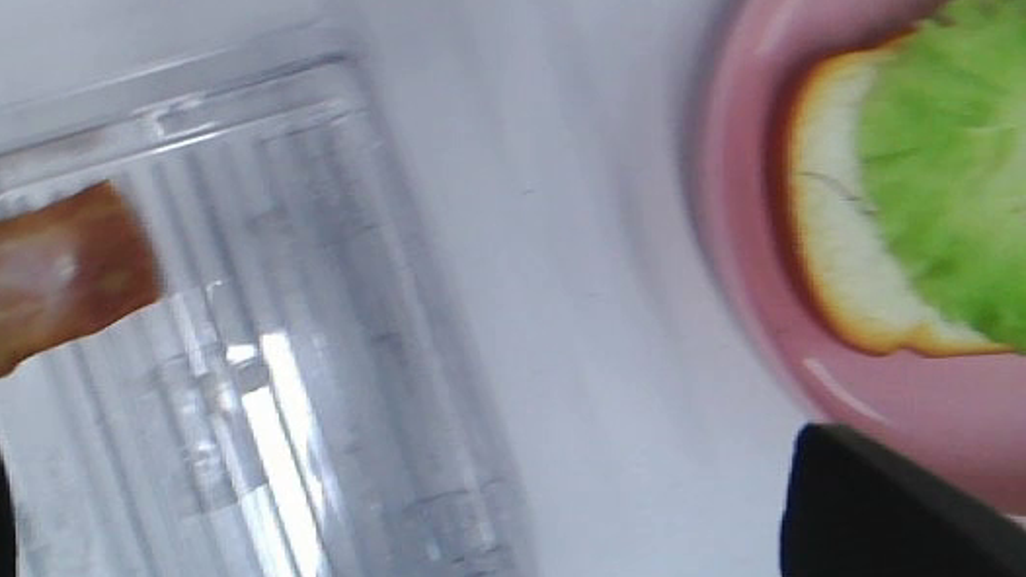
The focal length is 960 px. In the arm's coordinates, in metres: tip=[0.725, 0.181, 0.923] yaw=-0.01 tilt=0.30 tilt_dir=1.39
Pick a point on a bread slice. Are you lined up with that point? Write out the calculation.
Bread slice: pixel (859, 287)
Going straight down, the gripper lands at: (355, 302)
Offset right in the picture ~ 0.154 m
Offset up in the picture ~ 0.011 m
Picture right, in the arm's axes = (cos(yaw), sin(yaw)) = (cos(-0.01), sin(-0.01)) = (1.000, -0.010)
Picture up, in the arm's axes = (-sin(yaw), cos(yaw)) = (0.010, 1.000)
Move = offset right * picture right + offset up * picture up = 0.154 * (1.000, -0.010) + 0.011 * (0.010, 1.000) = (0.154, 0.009) m
Target = tip + move = (0.725, 0.181) + (0.154, 0.009) = (0.879, 0.190) m
Distance to move = sqrt(0.154**2 + 0.009**2) = 0.154 m
Lined up (within 0.02 m)? 0.154 >= 0.02, so no
